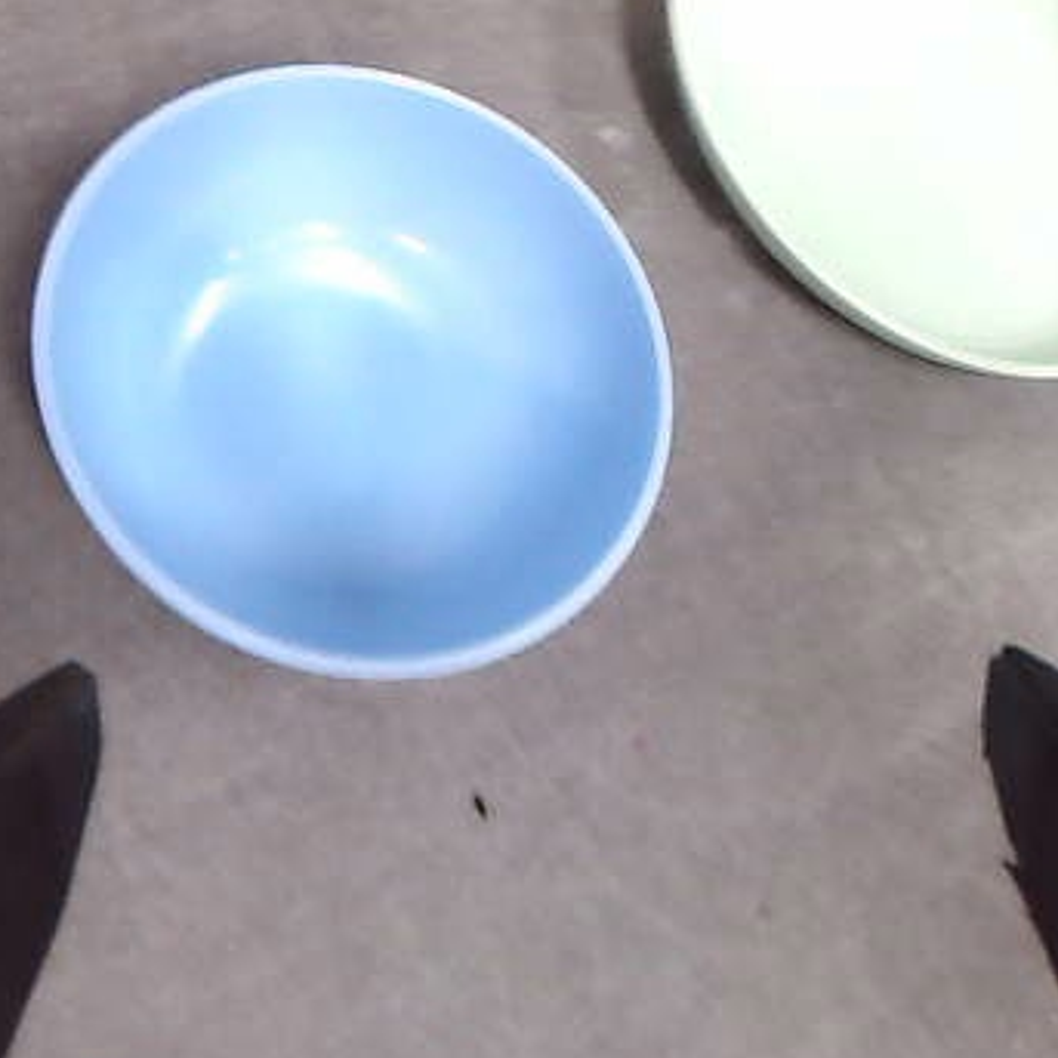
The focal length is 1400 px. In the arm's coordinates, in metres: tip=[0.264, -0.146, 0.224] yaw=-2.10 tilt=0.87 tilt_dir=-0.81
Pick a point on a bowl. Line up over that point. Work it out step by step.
Bowl: pixel (353, 371)
Going straight down, the gripper lands at: (250, 918)
Gap right in the image ≈ 0.010 m
Gap up in the image ≈ 0.121 m
Image right, in the arm's axes = (cos(yaw), sin(yaw)) = (cos(-2.10), sin(-2.10)) = (-0.505, -0.863)
Image up, in the arm's axes = (-sin(yaw), cos(yaw)) = (0.863, -0.505)
Move = gap right × image right + gap up × image up = 0.010 × (-0.505, -0.863) + 0.121 × (0.863, -0.505) = (0.099, -0.070) m
Goal = tip + move = (0.264, -0.146) + (0.099, -0.070) = (0.363, -0.216) m
Length of the move = √(0.099² + (-0.070)²) = 0.121 m
Lined up before moving (within 0.02 m)? 0.121 ≥ 0.02, so no
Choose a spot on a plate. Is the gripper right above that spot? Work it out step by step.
Plate: pixel (945, 87)
Going straight down, the gripper lands at: (250, 918)
Gap right in the image ≈ 0.199 m
Gap up in the image ≈ 0.256 m
Image right, in the arm's axes = (cos(yaw), sin(yaw)) = (cos(-2.10), sin(-2.10)) = (-0.505, -0.863)
Image up, in the arm's axes = (-sin(yaw), cos(yaw)) = (0.863, -0.505)
Move = gap right × image right + gap up × image up = 0.199 × (-0.505, -0.863) + 0.256 × (0.863, -0.505) = (0.120, -0.301) m
Goal = tip + move = (0.264, -0.146) + (0.120, -0.301) = (0.384, -0.447) m
Length of the move = √(0.120² + (-0.301)²) = 0.324 m
Lined up (within 0.02 m)? 0.324 ≥ 0.02, so no
